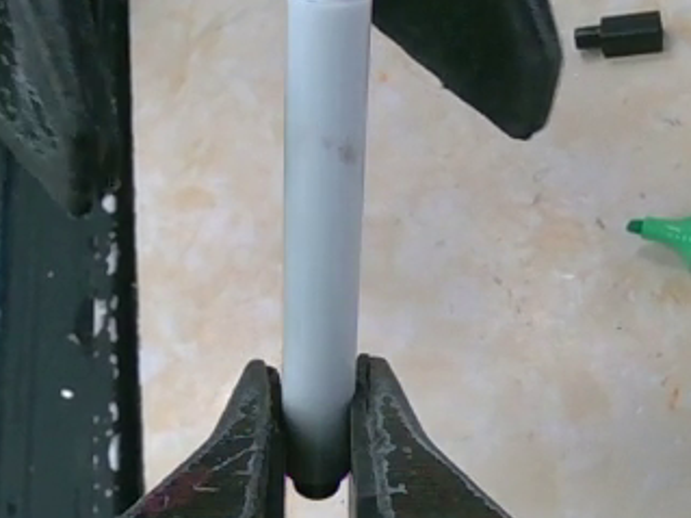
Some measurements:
### How much greater is the camera distance to the spot at (x=40, y=371) than to the spot at (x=650, y=395)? I need it in cm.
The camera's distance to the spot at (x=40, y=371) is greater than its distance to the spot at (x=650, y=395) by 9.8 cm.

### Find the distance between the spot at (x=211, y=464) and the camera. I need it in cm.
The spot at (x=211, y=464) is at a depth of 10.0 cm.

### I wonder if the spot at (x=61, y=352) is further away from the camera than the spot at (x=518, y=239). True or false?
True.

### distance camera the spot at (x=544, y=16)
I need it in cm.
Looking through the camera, the spot at (x=544, y=16) is about 12.3 cm away.

### Estimate how far from the lens the spot at (x=126, y=148) is. I need it in cm.
The image puts the spot at (x=126, y=148) at a depth of 45.6 cm.

### Give the 3D distance separating the spot at (x=544, y=16) and the spot at (x=211, y=464). I need it in cm.
In the real scene, the spot at (x=544, y=16) and the spot at (x=211, y=464) are separated by 7.1 cm, point to point.

